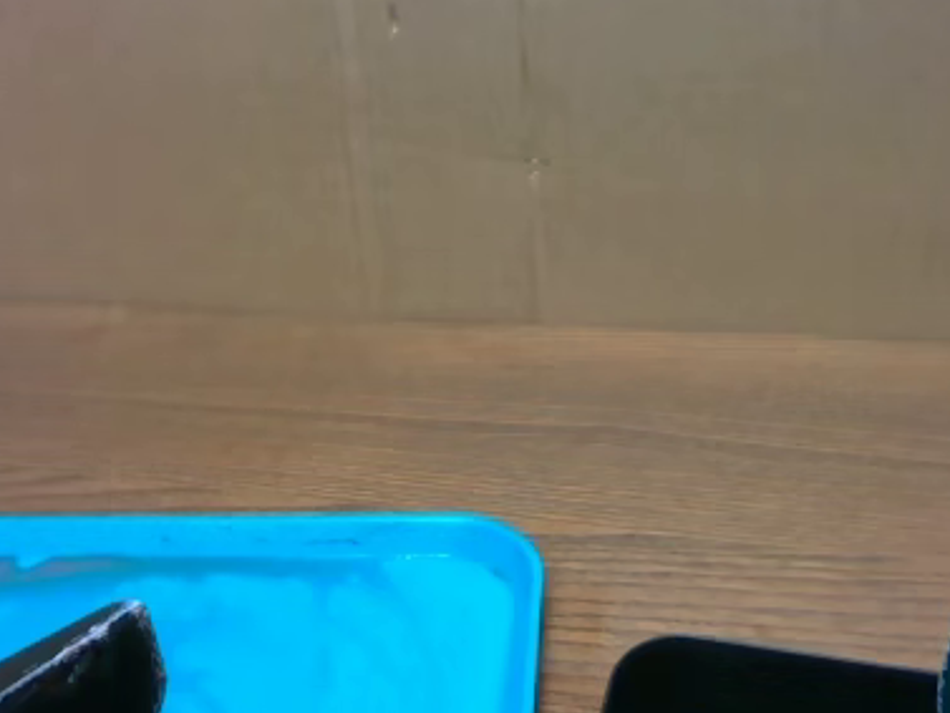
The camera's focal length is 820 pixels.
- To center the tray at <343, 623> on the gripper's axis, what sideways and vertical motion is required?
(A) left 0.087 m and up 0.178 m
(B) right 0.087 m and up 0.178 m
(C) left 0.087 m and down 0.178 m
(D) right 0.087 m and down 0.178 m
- C
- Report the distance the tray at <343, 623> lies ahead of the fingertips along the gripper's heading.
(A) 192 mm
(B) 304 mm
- A
